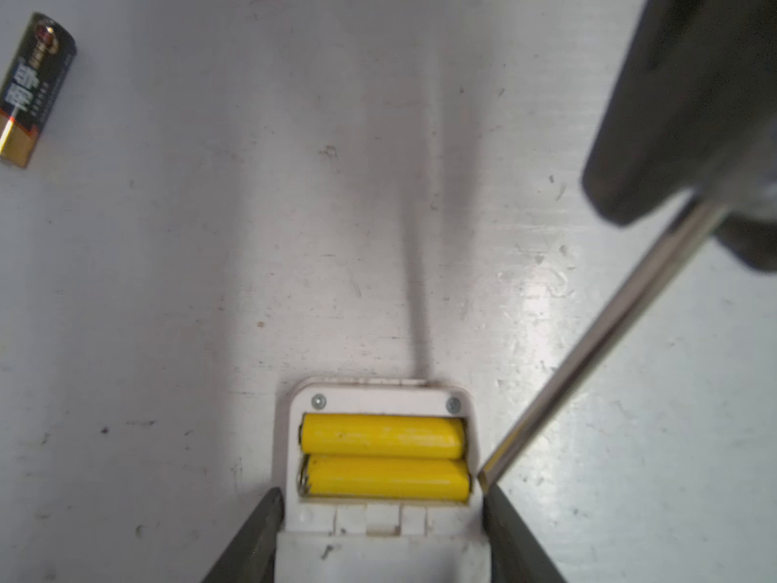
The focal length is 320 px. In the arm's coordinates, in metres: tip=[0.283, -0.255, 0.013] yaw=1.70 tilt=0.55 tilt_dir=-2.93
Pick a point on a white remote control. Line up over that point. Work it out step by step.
White remote control: pixel (382, 550)
Going straight down, the gripper lands at: (365, 504)
Offset right in the picture ~ 0.004 m
Offset up in the picture ~ -0.005 m
Picture right, in the arm's axes = (cos(yaw), sin(yaw)) = (cos(1.70), sin(1.70)) = (-0.129, 0.992)
Picture up, in the arm's axes = (-sin(yaw), cos(yaw)) = (-0.992, -0.129)
Move = offset right * picture right + offset up * picture up = 0.004 * (-0.129, 0.992) + (-0.005) * (-0.992, -0.129) = (0.004, 0.005) m
Target = tip + move = (0.283, -0.255) + (0.004, 0.005) = (0.287, -0.250) m
Distance to move = sqrt(0.004**2 + 0.005**2) = 0.006 m
Lined up before moving (within 0.02 m)? 0.006 < 0.02, so yes
